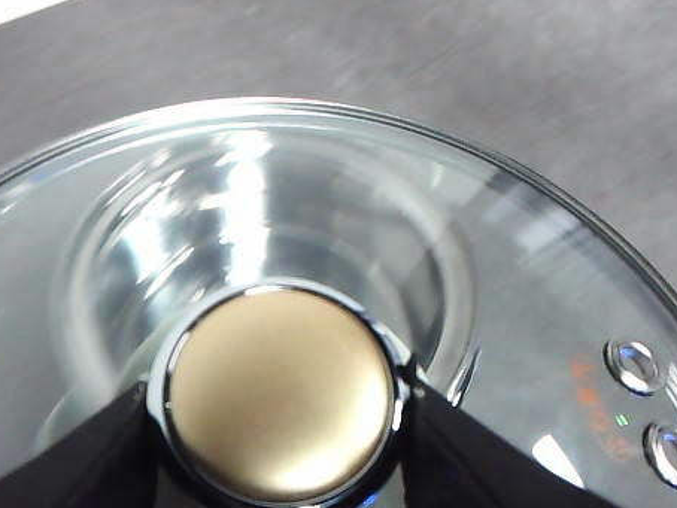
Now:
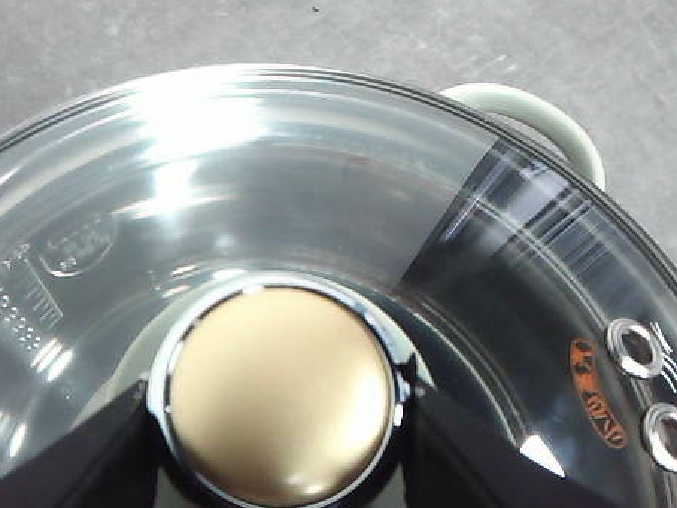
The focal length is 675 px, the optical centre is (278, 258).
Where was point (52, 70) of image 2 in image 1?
hidden
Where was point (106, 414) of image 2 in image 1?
on the gripper
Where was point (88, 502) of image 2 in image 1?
on the gripper
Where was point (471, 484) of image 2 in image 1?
on the gripper
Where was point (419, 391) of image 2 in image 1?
on the gripper
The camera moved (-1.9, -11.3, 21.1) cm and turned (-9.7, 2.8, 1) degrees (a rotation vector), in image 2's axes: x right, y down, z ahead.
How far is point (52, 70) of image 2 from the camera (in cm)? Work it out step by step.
In image 1: hidden, so can't triangulate
Depth ≈ 39.7 cm
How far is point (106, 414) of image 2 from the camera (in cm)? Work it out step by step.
In image 1: it moves with the camera, so can't triangulate
Depth ≈ 11.0 cm
